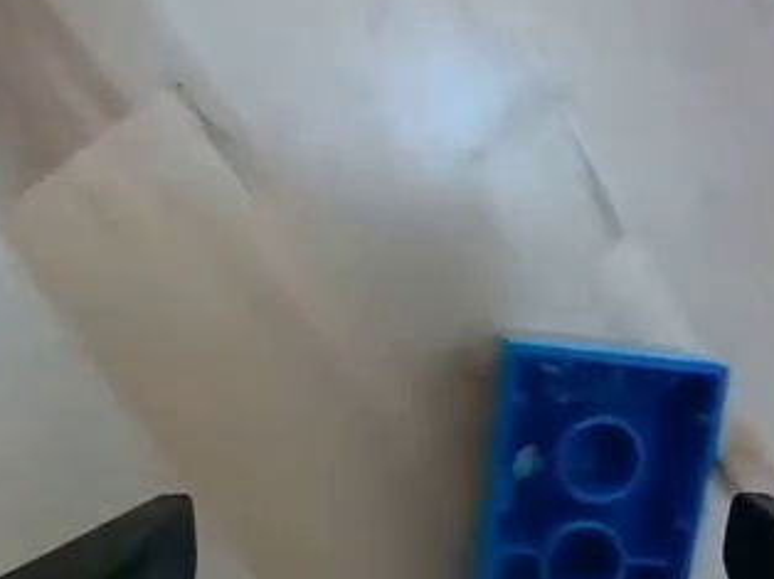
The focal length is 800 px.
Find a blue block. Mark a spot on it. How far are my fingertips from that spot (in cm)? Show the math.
Where the fingertips would meet: at (463, 530), depth ≈ 10.9 cm
Blue block: at (607, 412), depth ≈ 11.6 cm
Ahead = object depth − fingertip depth = 11.6 − 10.9 = 0.7 cm
Right of the fingertips ≈ 2.2 cm
Down from the fingertips ≈ -1.6 cm
Straight-line distance = √(ahead² + right² + down²) = √(0.7² + 2.2² + (-1.6)²) = 2.8 cm
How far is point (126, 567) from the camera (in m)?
0.088
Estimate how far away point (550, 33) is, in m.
0.126
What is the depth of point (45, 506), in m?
0.141
